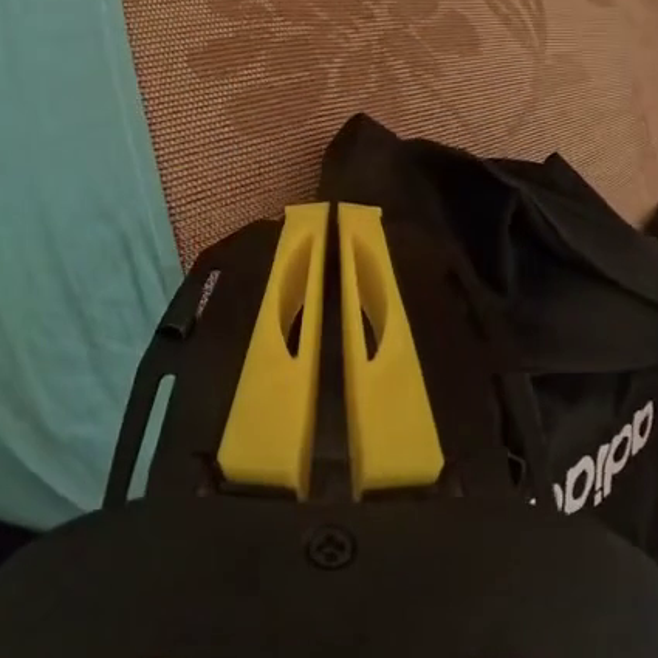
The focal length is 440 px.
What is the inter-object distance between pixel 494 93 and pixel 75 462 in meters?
0.355

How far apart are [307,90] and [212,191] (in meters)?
0.080

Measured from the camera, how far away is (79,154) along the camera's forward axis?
16.3 cm

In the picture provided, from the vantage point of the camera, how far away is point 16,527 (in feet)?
0.554

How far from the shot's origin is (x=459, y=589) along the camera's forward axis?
5.3 cm

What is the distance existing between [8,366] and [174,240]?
0.094 meters

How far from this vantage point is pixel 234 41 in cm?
19.0

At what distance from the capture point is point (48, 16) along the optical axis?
0.141 m

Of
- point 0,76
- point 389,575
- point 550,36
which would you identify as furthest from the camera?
point 550,36

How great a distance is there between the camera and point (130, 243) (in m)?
0.181

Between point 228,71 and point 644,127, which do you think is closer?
point 228,71

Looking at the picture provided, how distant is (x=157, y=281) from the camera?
0.189 meters

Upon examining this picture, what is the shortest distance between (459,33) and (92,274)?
0.959 ft

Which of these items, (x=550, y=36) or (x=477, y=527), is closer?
(x=477, y=527)

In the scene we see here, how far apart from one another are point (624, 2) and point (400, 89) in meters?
0.474

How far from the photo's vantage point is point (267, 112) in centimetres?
20.5

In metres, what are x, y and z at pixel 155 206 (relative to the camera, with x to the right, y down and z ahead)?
(-0.080, -0.053, 0.184)

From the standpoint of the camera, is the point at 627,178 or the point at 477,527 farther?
the point at 627,178

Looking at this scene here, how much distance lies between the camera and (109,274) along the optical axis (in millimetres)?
178

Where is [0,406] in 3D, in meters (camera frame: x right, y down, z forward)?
(-0.140, 0.042, 0.160)

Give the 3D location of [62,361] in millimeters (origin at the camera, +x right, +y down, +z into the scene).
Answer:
(-115, 20, 173)

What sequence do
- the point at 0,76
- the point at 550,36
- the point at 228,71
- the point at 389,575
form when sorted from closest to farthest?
1. the point at 389,575
2. the point at 0,76
3. the point at 228,71
4. the point at 550,36

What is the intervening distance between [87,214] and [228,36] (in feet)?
0.385
